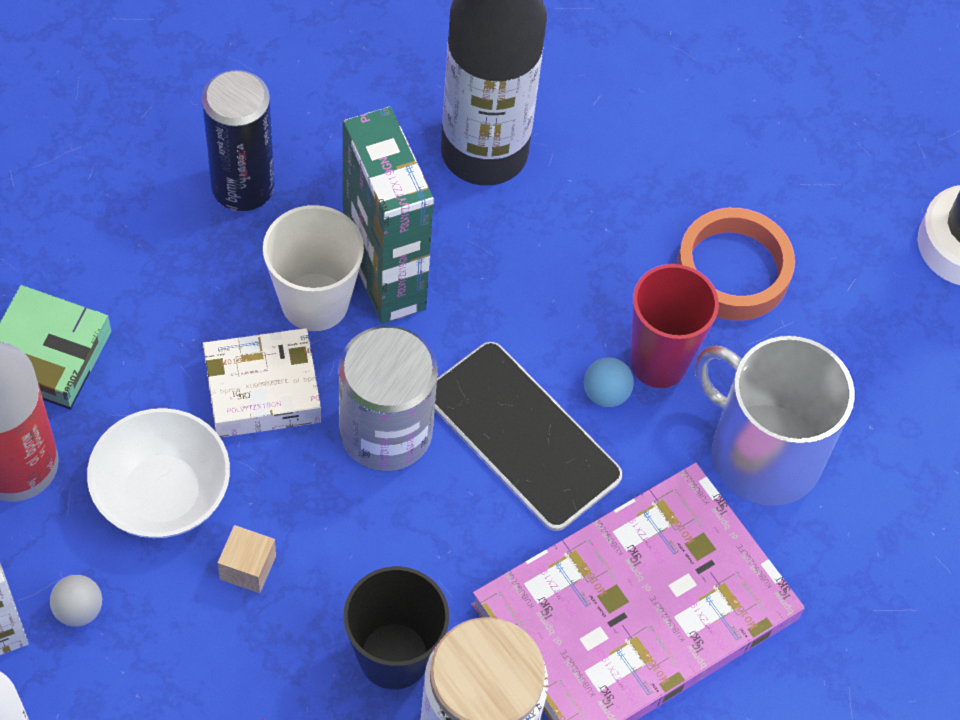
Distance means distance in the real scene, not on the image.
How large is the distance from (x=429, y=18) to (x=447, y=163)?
0.16 meters

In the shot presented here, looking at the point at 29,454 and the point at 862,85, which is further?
the point at 862,85

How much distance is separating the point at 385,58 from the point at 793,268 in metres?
0.41

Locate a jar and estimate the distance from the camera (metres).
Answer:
(485, 674), 1.418 metres

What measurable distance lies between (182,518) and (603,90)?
1.768ft

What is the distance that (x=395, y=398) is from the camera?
1544 mm

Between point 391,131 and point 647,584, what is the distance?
0.40 m

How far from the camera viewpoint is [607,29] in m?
1.85

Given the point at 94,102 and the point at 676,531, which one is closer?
the point at 676,531

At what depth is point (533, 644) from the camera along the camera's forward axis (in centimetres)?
143.0

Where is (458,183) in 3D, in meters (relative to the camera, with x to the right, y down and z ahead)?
(-0.018, -0.150, 1.768)

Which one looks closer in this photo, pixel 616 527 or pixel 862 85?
pixel 616 527

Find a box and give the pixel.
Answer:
(55, 341)

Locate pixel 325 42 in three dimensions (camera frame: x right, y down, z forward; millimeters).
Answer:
(-136, -279, 1830)

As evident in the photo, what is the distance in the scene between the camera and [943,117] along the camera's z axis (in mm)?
1829

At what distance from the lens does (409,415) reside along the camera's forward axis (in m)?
1.55

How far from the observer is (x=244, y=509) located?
1614 millimetres

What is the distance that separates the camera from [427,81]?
5.958 ft

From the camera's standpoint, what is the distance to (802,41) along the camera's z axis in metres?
1.86
